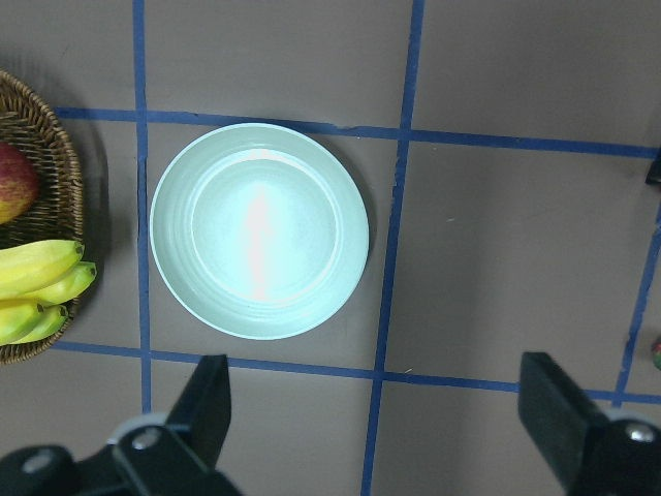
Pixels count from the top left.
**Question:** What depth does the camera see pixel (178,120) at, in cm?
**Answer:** It's roughly 43.9 centimetres from the lens.

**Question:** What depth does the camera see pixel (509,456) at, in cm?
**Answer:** It's roughly 50.2 centimetres from the lens.

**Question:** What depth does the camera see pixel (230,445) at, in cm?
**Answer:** It's roughly 51.7 centimetres from the lens.

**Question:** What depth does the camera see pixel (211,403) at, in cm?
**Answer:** It's roughly 12.4 centimetres from the lens.

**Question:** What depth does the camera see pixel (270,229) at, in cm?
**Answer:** It's roughly 45.1 centimetres from the lens.

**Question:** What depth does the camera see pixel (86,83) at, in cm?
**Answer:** It's roughly 43.6 centimetres from the lens.

